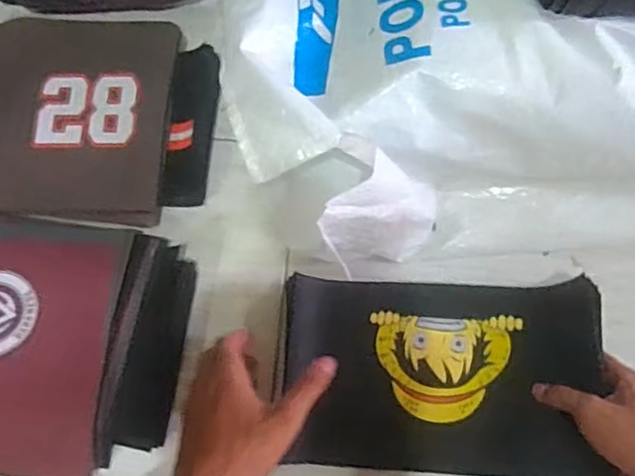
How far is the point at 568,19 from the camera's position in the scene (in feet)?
1.694

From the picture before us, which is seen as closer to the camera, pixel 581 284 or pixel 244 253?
pixel 581 284

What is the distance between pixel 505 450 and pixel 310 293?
0.218 metres

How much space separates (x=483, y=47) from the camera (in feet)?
1.703

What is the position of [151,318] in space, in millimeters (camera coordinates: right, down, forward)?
(-153, 75, 579)

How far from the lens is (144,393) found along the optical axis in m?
0.561

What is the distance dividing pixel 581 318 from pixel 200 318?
0.348 m

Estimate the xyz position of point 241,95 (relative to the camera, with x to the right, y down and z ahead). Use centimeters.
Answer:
(-6.4, -12.2, 54.1)

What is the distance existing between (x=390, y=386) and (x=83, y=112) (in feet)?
1.324

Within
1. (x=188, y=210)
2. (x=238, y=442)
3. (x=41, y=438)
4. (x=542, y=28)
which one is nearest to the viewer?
(x=238, y=442)

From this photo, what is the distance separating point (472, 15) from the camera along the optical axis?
526 mm

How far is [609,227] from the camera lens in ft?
1.896

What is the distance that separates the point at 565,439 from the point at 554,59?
0.317 m

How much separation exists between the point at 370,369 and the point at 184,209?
0.816 ft

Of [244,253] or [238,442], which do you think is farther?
[244,253]

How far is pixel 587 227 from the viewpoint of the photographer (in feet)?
1.901

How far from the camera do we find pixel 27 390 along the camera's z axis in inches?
23.02

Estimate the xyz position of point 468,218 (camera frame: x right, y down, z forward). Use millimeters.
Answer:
(146, -18, 590)

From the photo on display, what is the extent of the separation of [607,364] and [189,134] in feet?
1.440

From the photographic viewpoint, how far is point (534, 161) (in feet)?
1.796

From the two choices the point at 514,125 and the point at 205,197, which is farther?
the point at 205,197

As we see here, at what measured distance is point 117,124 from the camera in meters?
0.622

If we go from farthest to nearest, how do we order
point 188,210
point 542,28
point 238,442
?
point 188,210 → point 542,28 → point 238,442
